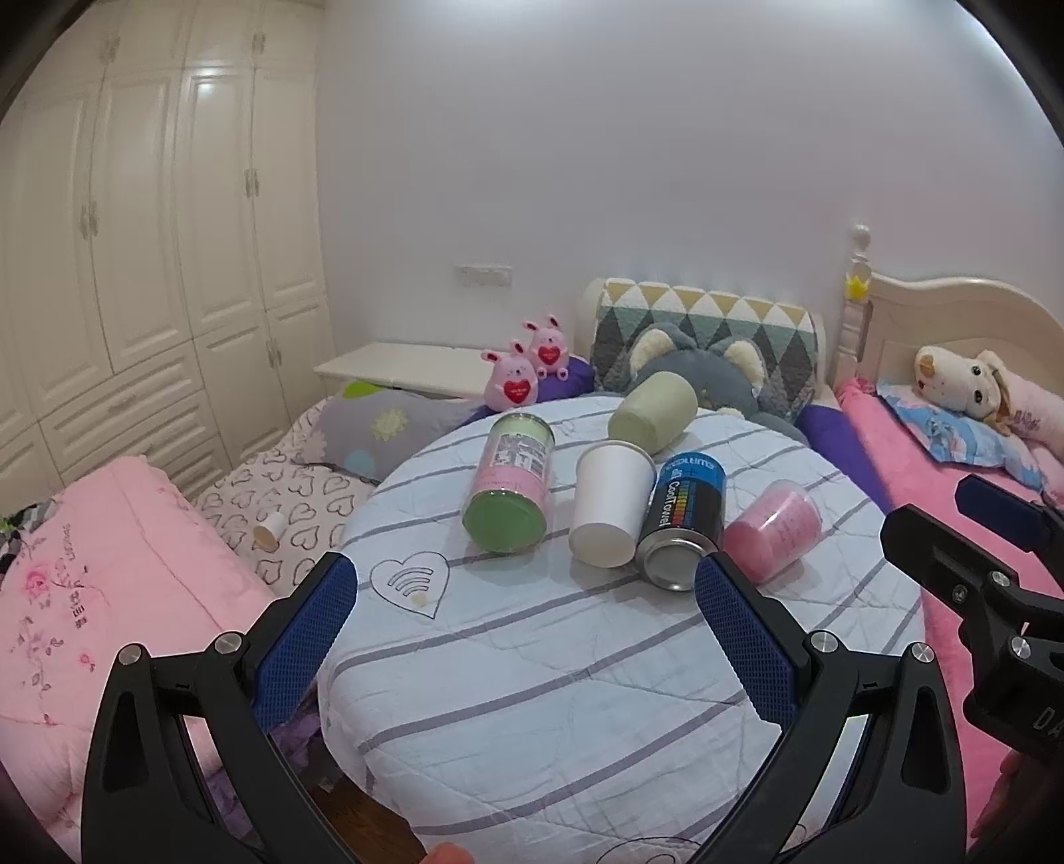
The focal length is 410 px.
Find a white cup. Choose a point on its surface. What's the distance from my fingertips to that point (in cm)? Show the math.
Where the fingertips would meet: pixel (522, 543), depth ≈ 13.1 cm
White cup: pixel (615, 472), depth ≈ 32.1 cm
Ahead = object depth - fingertip depth = 32.1 - 13.1 = 19.0 cm
Right of the fingertips ≈ 7.4 cm
Down from the fingertips ≈ -0.7 cm
Straight-line distance = sqrt(ahead^2 + right^2 + down^2) = sqrt(19.0^2 + 7.4^2 + (-0.7)^2) = 20.4 cm
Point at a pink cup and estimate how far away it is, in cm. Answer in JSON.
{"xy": [777, 529], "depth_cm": 25.8}
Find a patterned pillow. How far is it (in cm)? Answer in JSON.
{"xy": [711, 316], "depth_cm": 103.6}
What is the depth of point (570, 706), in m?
0.204
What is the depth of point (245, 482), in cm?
113.0
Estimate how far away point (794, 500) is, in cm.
27.2
